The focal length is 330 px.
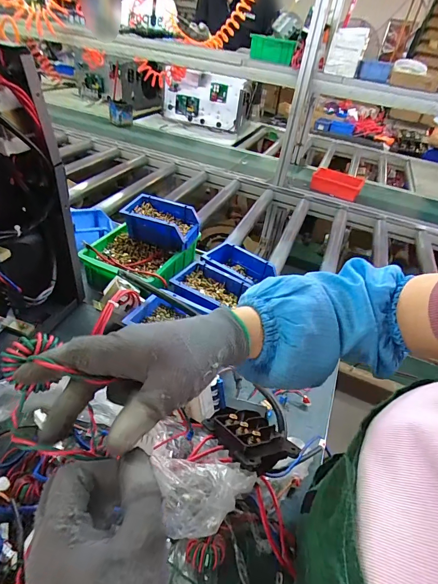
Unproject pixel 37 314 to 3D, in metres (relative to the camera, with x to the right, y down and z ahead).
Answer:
(-0.338, 0.042, 0.623)

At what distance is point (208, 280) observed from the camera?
72.0cm

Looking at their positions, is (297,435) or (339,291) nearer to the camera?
(339,291)

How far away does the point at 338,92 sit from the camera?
1.148 meters

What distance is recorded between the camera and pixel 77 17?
1209 mm

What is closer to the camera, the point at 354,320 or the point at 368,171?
the point at 354,320

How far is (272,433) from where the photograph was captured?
1.398 feet

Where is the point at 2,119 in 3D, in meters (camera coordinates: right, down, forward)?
(-0.279, -0.223, 0.430)

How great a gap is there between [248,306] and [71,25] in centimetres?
145.3

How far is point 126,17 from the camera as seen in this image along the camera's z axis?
181.7cm

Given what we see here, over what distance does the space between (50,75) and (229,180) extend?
135.7 cm

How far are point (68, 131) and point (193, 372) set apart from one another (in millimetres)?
1580

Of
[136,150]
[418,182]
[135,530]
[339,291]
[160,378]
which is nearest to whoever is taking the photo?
[135,530]

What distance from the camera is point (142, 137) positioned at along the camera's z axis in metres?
1.512

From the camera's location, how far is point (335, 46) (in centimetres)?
105.9

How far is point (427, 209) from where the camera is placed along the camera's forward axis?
135.1cm

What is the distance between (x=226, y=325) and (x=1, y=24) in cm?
116.0

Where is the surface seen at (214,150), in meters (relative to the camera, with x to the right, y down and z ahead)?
(-0.020, -0.656, 1.548)

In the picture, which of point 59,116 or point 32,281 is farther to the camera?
point 59,116

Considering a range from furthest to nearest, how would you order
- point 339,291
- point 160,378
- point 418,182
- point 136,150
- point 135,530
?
1. point 418,182
2. point 136,150
3. point 339,291
4. point 160,378
5. point 135,530

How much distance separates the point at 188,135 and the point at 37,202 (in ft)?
4.227

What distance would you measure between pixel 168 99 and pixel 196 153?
456 millimetres

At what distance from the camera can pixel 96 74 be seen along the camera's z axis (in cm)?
171.4
